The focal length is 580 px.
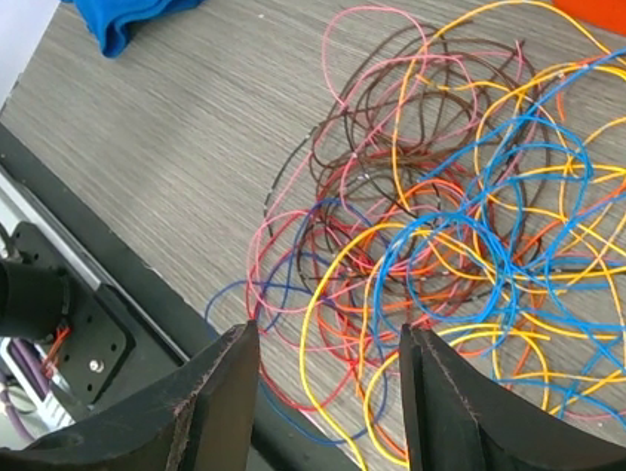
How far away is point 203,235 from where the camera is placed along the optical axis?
453 millimetres

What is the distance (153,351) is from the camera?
451 millimetres

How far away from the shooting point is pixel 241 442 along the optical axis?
0.124 metres

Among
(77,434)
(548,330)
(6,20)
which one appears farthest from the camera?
(6,20)

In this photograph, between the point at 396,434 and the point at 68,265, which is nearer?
the point at 396,434

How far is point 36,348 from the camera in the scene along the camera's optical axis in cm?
53.7

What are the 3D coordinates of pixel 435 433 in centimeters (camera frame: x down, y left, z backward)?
(3.8, -2.3, -10.8)

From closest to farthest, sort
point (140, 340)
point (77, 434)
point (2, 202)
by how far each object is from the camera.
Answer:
point (77, 434)
point (140, 340)
point (2, 202)

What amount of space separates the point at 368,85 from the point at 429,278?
0.479ft

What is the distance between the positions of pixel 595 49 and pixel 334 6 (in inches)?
7.50

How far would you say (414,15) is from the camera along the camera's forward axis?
1.305 ft

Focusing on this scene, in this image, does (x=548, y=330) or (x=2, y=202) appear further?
(x=2, y=202)

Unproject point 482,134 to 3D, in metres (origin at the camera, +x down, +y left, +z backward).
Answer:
(-0.061, -0.103, -0.352)

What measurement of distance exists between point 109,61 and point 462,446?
1.833ft

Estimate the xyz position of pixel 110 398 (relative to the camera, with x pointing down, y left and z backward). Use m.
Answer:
(0.131, 0.162, -0.464)

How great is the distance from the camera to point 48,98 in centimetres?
60.4

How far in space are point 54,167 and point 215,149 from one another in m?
0.205

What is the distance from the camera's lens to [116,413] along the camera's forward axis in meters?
0.087

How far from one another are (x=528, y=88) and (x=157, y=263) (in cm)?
30.4

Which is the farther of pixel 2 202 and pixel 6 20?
pixel 6 20

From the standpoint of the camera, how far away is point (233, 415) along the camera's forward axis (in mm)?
114

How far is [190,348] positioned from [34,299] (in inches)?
5.29

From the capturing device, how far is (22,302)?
18.07 inches
